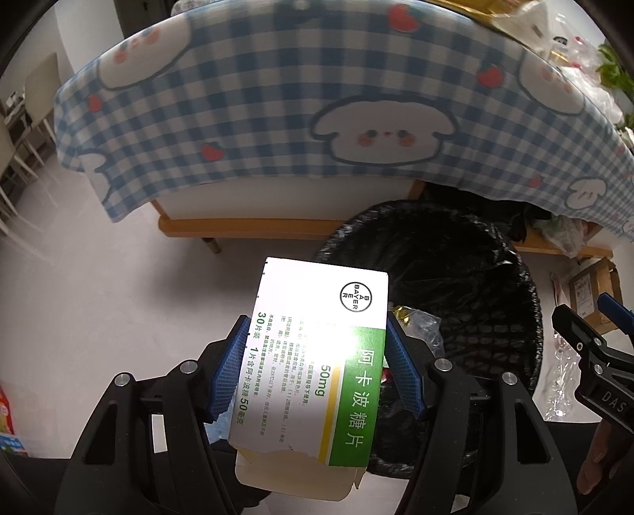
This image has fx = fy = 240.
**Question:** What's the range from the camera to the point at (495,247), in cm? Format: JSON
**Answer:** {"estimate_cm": 23.0}

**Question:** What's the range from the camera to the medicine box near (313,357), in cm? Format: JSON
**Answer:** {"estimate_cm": 9.5}

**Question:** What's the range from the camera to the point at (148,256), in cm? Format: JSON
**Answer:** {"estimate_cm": 52.3}

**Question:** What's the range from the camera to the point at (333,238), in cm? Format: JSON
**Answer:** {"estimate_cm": 22.9}

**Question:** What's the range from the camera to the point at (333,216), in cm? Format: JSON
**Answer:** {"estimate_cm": 34.5}

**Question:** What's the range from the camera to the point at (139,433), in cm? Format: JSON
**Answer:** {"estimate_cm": 4.4}

